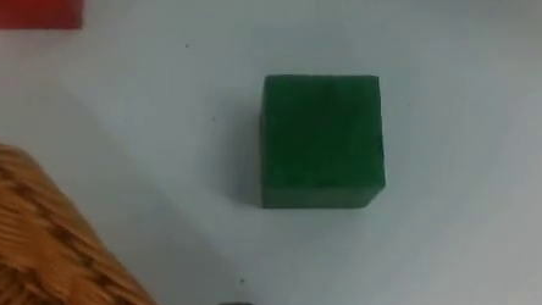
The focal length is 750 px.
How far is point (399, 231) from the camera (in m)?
0.345
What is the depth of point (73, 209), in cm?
27.6
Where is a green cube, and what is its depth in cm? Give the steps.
Position in the image: (320, 122)
Edges: (322, 76), (322, 208)
Apparent size = 208 - 76 = 132 px
Physical size ≈ 5.9 cm
Depth = focal length × physical size / apparent size = 750 × 5.9 / 132 = 33.5 cm
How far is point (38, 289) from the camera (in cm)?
31.5
